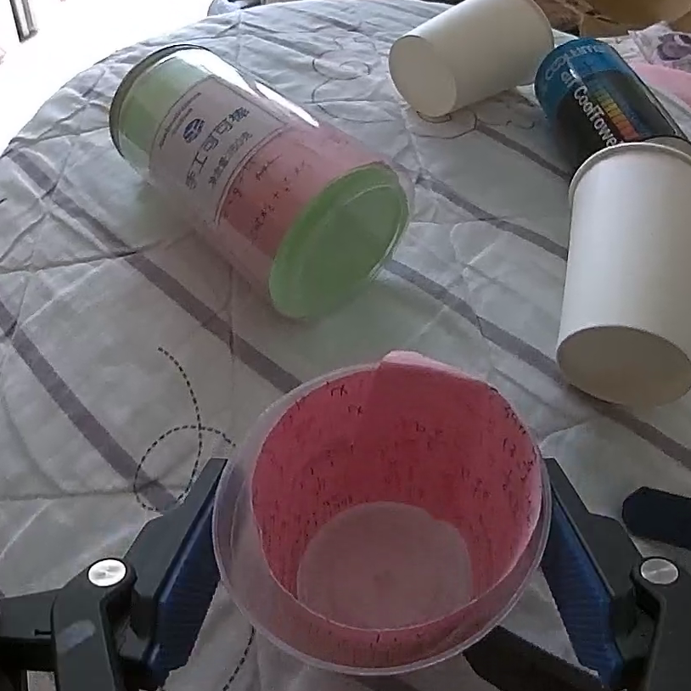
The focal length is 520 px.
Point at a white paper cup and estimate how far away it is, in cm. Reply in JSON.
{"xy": [647, 211], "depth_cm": 17.3}
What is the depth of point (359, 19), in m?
0.370
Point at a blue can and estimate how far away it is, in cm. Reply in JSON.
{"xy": [595, 104], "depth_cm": 24.1}
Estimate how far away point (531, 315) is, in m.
0.213
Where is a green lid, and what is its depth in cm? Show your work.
Location: (350, 227)
Edge pixels: (275, 306), (399, 181)
Size in pixels = √((399 - 275)² + (306 - 181)²) = 176 px
Actual size ≈ 6.2 cm
Distance = focal length × actual size / size in pixels = 520 × 6.2 / 176 = 18.3 cm
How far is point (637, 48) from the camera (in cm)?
106.1
